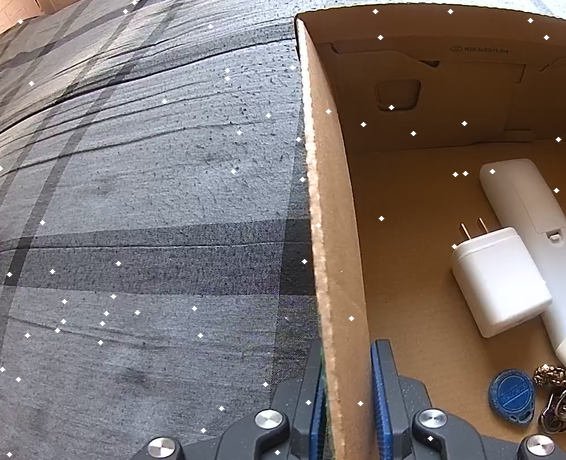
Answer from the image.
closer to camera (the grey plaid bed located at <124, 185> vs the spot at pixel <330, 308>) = The spot at pixel <330, 308>.
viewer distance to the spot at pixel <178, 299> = 221 millimetres.
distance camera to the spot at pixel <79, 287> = 246 millimetres.
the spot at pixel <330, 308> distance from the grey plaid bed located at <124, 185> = 273 millimetres.
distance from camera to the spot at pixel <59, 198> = 315 millimetres.
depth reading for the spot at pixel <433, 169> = 228 millimetres.
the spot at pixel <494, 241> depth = 164 millimetres.
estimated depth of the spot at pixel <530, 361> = 147 millimetres.
